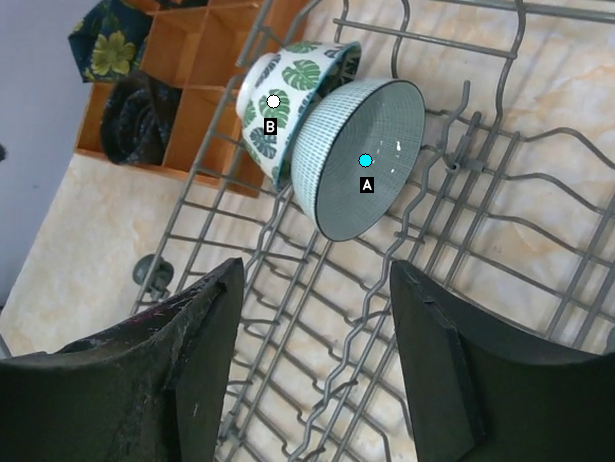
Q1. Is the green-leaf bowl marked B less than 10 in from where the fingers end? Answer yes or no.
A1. Yes.

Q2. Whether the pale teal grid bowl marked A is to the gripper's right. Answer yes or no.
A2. Yes.

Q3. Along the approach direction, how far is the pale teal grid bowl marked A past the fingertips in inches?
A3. 5.7

